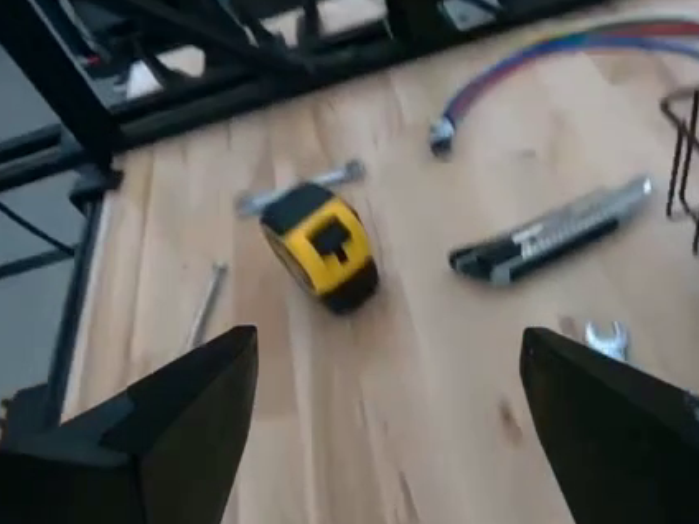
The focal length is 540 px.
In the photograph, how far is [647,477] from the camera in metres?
0.070

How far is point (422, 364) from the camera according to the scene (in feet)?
1.151

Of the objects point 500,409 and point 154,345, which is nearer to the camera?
point 500,409

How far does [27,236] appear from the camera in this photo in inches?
78.01

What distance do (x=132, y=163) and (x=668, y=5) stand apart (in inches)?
22.08

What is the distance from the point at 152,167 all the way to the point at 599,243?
43.1 cm

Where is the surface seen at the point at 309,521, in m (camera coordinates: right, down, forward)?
(-0.024, 0.150, 0.309)

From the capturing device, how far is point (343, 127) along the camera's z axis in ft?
1.689

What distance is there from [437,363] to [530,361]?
25.2 cm

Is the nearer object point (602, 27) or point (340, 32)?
point (602, 27)

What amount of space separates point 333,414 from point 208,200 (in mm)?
253

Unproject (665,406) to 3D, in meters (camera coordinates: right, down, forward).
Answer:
(0.042, 0.019, 0.071)

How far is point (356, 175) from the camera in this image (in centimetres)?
47.1

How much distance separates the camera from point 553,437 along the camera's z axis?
9.3 cm

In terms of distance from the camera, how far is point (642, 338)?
326 millimetres

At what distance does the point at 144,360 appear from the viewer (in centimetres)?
40.6

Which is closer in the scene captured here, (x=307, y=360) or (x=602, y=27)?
(x=307, y=360)

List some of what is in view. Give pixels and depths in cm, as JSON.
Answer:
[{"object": "utility knife", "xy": [554, 234], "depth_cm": 36.6}]
